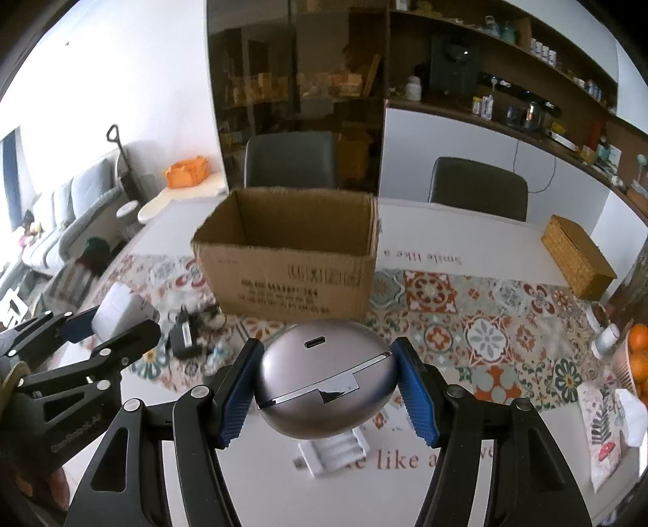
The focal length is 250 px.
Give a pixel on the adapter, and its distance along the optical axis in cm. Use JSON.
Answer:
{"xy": [118, 312], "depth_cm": 10.7}

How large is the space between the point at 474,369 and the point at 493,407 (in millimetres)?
308

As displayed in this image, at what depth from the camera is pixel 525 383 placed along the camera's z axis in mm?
280

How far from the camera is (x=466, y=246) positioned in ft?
1.712

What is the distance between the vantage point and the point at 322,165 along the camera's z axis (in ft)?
3.047

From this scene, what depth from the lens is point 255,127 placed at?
1.100 m

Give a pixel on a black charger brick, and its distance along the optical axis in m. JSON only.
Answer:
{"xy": [184, 337], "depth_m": 0.325}

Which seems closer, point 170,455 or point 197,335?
point 170,455

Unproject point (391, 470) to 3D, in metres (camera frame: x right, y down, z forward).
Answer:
(0.076, 0.226, 0.225)

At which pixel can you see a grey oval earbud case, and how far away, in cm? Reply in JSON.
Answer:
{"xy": [324, 385], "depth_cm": 8.6}

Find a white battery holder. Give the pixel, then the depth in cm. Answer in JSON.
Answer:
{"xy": [336, 450], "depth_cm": 24.1}

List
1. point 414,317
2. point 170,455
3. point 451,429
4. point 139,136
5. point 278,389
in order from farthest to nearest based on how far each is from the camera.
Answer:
point 139,136 → point 414,317 → point 170,455 → point 278,389 → point 451,429

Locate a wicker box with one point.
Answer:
[575, 256]

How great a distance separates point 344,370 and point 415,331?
1.016ft

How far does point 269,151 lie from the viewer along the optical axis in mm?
909

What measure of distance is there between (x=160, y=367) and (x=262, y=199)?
0.323 metres

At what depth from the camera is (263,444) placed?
250mm

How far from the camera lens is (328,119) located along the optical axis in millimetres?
1064

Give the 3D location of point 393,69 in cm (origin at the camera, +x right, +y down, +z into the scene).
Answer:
(35.2, -111.7, 95.1)

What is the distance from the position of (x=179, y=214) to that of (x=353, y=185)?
0.928m

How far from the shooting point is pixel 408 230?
1.849ft

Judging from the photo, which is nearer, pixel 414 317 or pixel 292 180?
pixel 414 317
